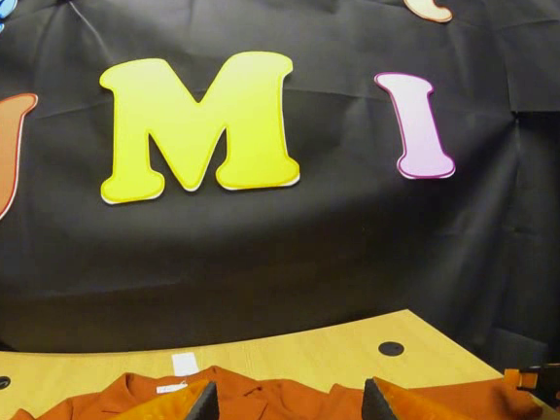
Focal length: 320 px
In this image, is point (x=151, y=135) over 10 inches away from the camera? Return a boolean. True
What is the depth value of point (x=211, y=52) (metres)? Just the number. 0.546
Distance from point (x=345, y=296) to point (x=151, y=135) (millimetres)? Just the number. 557
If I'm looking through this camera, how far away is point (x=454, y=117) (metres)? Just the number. 0.695
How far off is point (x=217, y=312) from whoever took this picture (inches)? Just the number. 23.4
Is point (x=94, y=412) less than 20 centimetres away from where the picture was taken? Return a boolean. False
